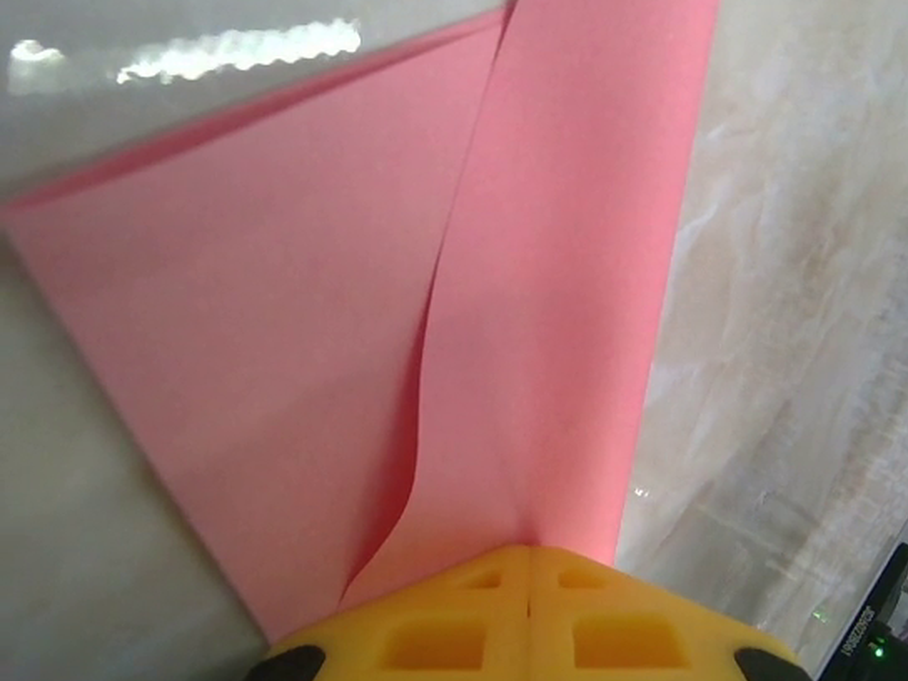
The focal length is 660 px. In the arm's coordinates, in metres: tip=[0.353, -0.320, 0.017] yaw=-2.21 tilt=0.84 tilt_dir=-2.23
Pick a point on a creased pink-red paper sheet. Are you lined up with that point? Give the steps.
Creased pink-red paper sheet: at (361, 299)
Where the gripper would land if lowered vertically: (518, 570)
Error right in the image: about -0.021 m
Error up in the image: about 0.049 m
Image right, in the arm's axes = (cos(yaw), sin(yaw)) = (cos(-2.21), sin(-2.21)) = (-0.597, -0.803)
Image up, in the arm's axes = (-sin(yaw), cos(yaw)) = (0.803, -0.597)
Move = error right * image right + error up * image up = -0.021 * (-0.597, -0.803) + 0.049 * (0.803, -0.597) = (0.052, -0.012) m
New position = tip + move = (0.353, -0.320) + (0.052, -0.012) = (0.405, -0.332) m
Distance to move = sqrt(0.052^2 + (-0.012)^2) = 0.053 m
Lined up (within 0.02 m)? 0.053 >= 0.02, so no
